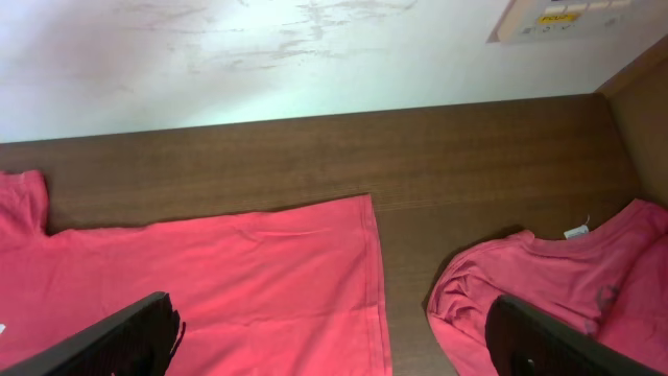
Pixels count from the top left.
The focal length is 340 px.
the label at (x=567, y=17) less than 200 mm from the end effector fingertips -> no
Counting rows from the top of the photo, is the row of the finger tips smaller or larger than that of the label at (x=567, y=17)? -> larger
